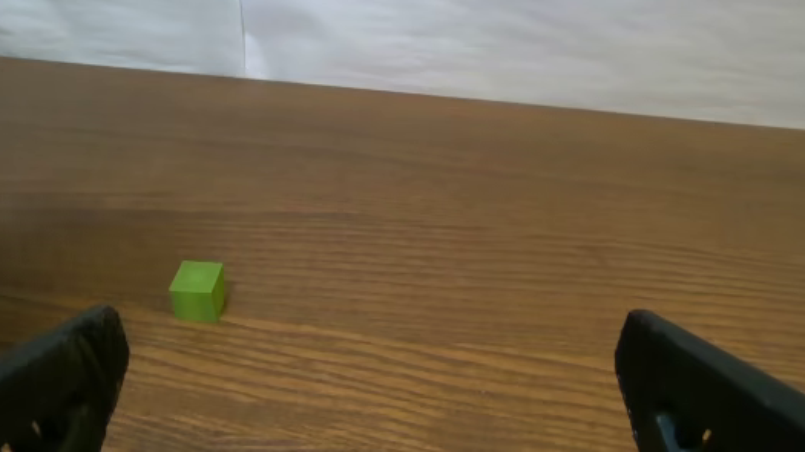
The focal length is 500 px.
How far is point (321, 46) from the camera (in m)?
0.624
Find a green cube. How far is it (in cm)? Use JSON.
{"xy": [198, 281], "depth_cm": 31.3}
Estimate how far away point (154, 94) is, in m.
0.600
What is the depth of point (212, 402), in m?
0.267
